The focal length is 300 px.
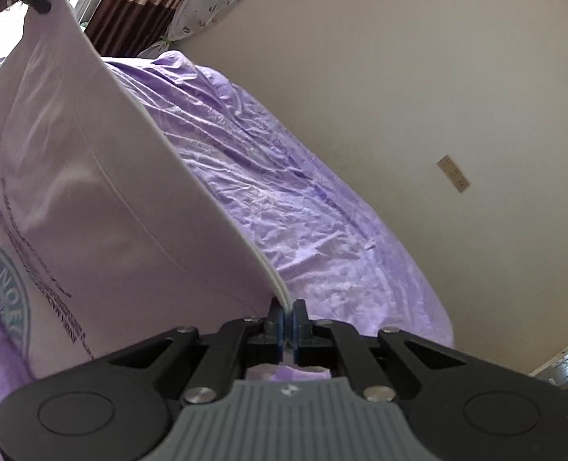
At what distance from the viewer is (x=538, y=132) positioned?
1392 millimetres

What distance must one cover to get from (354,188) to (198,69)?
1.294 metres

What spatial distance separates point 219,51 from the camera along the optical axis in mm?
1847

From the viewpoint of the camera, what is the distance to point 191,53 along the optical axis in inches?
74.41

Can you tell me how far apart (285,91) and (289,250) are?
1480 mm

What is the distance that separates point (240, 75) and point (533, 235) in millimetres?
2318

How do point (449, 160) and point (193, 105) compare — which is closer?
point (193, 105)

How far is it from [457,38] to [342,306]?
1801mm

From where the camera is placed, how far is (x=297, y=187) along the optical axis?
98.0 centimetres

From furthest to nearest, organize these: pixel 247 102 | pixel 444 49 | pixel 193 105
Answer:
pixel 444 49 > pixel 247 102 > pixel 193 105

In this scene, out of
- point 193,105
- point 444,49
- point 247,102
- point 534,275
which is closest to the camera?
point 193,105

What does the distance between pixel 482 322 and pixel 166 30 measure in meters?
3.161

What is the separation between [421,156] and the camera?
174.4cm

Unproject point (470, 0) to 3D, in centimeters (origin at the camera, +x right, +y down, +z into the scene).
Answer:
(117.4, -146.9, 124.3)

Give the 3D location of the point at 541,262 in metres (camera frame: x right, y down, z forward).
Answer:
(1.869, 0.228, 1.631)

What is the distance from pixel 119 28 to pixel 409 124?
1.848 meters

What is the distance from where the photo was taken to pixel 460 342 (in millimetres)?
2049

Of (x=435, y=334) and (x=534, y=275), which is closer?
(x=435, y=334)

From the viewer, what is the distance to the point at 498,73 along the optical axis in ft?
4.511

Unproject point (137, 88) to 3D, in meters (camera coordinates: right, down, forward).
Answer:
(-0.381, -0.370, 0.670)

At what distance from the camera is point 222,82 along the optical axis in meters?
1.028

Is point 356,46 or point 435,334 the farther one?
point 356,46

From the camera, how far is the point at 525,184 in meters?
1.539
